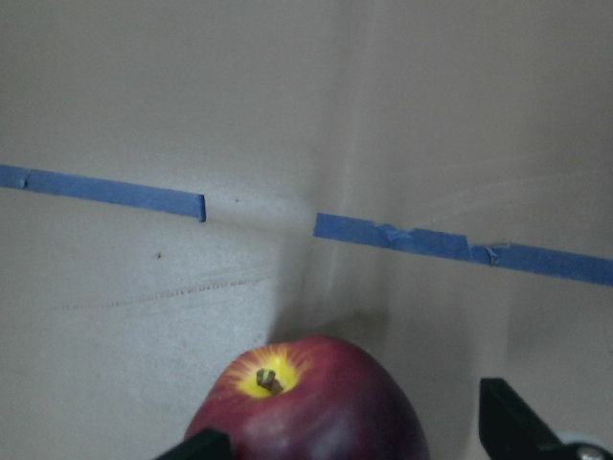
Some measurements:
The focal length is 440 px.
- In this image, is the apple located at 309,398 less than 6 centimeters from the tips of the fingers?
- Yes.
